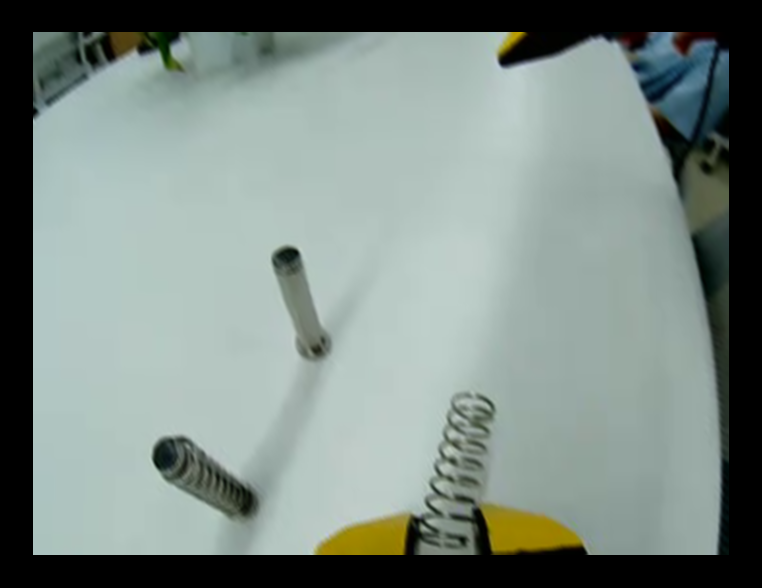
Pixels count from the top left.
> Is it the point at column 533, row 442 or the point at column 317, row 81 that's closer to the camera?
the point at column 533, row 442
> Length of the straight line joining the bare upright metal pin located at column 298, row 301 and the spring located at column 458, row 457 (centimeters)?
9.2 centimetres
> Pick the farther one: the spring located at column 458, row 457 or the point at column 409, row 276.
the point at column 409, row 276
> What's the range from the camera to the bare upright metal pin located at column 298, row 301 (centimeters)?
16.7 centimetres
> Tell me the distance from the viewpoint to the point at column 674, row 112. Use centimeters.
64.6 centimetres
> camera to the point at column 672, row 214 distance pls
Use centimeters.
25.7 centimetres
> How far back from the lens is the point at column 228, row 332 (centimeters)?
20.8 centimetres
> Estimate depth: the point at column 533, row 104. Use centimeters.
37.3 centimetres
